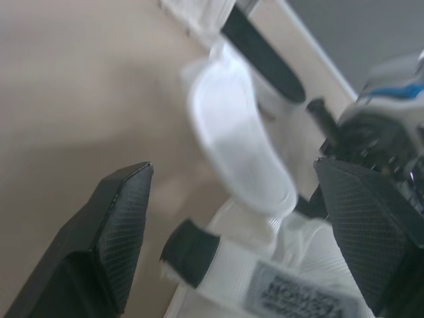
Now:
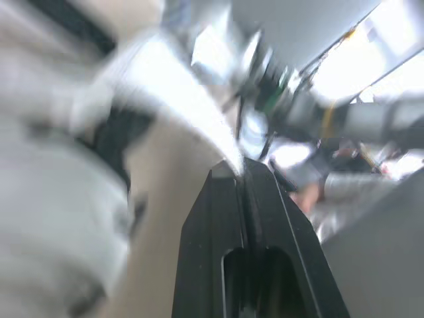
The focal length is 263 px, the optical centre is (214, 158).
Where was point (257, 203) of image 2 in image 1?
on the gripper
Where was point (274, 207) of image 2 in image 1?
on the gripper
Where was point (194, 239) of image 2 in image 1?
on the gripper
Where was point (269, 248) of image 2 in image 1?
on the gripper
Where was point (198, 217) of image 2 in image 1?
on the gripper
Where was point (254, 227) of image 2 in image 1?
on the gripper
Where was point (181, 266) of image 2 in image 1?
on the gripper
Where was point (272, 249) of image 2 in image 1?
on the gripper
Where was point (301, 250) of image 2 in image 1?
on the gripper
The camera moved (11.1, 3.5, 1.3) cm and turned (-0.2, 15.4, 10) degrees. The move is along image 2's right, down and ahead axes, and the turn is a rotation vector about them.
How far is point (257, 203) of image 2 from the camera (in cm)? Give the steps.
Match in image 1: it moves with the camera, so can't triangulate
Estimated depth ≈ 6.4 cm
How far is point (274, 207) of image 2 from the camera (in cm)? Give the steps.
Match in image 1: it moves with the camera, so can't triangulate
Estimated depth ≈ 6.4 cm
